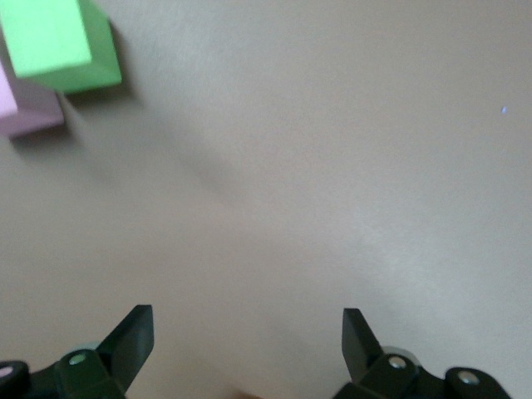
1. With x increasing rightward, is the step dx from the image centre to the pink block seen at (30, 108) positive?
No
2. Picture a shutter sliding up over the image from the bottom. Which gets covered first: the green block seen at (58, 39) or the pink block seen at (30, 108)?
The pink block
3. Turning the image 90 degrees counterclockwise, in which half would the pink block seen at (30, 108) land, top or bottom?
Bottom
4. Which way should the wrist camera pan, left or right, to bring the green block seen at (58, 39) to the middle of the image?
Left
